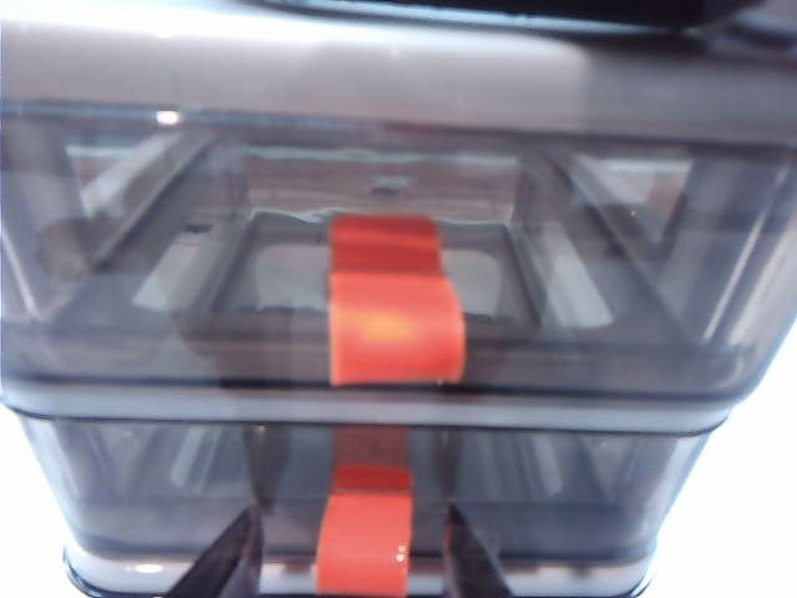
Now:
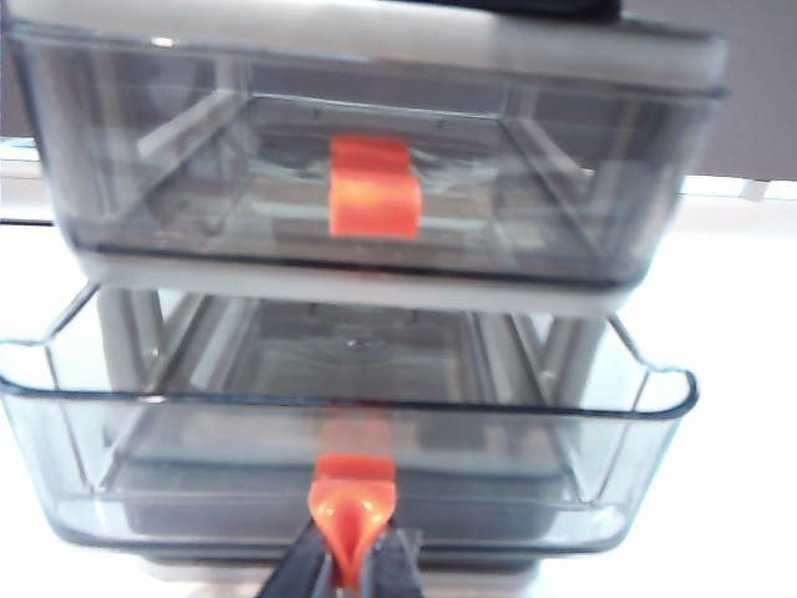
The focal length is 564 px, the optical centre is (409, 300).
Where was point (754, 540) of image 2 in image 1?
out of view
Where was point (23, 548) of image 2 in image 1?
out of view
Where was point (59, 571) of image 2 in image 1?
out of view
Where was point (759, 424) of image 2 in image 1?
out of view
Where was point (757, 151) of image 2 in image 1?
out of view
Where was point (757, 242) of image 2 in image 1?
out of view
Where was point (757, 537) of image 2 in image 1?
out of view
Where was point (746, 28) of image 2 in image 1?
out of view
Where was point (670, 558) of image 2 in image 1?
out of view
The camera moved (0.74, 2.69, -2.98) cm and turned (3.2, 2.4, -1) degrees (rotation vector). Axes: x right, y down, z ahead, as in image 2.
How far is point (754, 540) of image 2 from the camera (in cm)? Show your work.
In image 1: out of view, so can't triangulate
Depth by eye ≈ 19.5 cm
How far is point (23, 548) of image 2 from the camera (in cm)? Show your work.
In image 1: out of view, so can't triangulate
Depth by eye ≈ 16.8 cm
